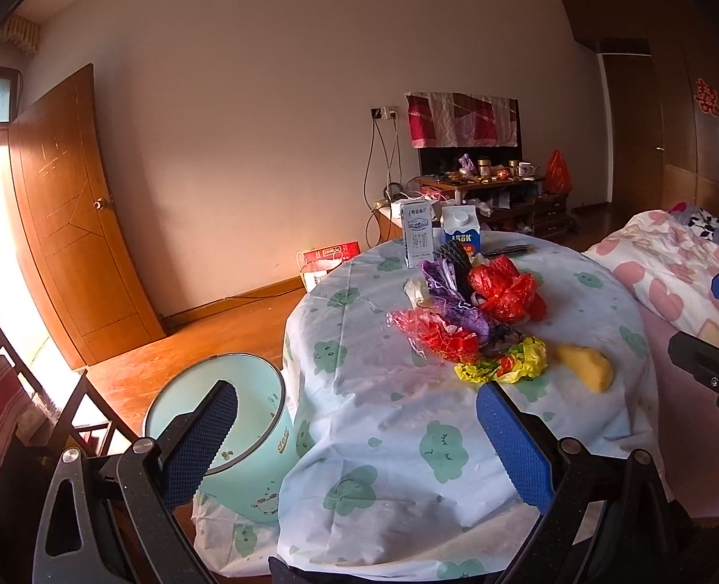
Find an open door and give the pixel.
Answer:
[69, 214]

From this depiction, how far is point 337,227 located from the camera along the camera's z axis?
6.303 feet

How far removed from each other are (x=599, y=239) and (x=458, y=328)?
2801 millimetres

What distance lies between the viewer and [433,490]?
235 mm

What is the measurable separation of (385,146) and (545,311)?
170.9cm

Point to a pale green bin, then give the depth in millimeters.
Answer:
[255,412], 476 millimeters

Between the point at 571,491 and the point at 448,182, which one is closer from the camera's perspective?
the point at 571,491

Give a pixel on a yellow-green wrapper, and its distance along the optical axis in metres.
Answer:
(510,364), 0.283 metres

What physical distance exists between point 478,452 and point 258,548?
388mm

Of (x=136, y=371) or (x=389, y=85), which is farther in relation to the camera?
(x=389, y=85)

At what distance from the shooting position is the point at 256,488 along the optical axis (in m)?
0.302

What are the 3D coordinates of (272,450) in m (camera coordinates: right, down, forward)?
(-0.102, 0.187, 0.308)

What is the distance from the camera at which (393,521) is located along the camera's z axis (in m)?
0.212

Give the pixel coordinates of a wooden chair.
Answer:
(21,379)

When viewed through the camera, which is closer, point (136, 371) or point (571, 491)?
point (571, 491)

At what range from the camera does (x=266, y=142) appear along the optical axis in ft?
5.114

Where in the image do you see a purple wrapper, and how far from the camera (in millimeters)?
[453, 301], 345 millimeters

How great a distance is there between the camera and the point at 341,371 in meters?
0.353

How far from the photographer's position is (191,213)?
157.3cm

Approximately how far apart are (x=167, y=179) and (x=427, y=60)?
186.4 centimetres

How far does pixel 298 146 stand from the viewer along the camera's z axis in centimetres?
163.0

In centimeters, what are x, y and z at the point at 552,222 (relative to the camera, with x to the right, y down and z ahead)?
(148.4, -54.6, 191.0)
